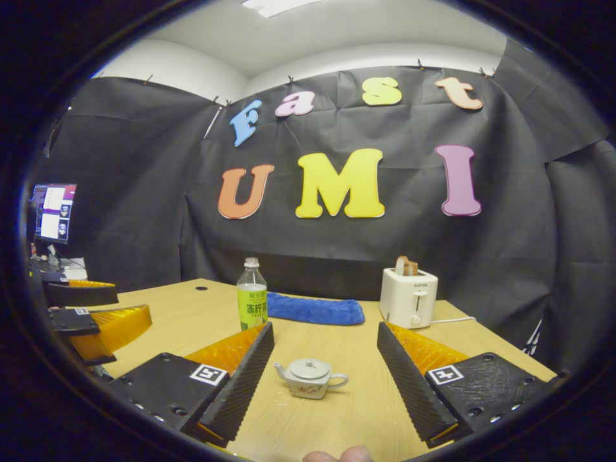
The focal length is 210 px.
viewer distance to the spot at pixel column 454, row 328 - 39 cm
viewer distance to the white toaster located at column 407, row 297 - 44 cm
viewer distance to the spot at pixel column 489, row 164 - 51 cm
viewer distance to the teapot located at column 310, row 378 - 18 cm
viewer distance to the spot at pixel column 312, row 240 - 81 cm
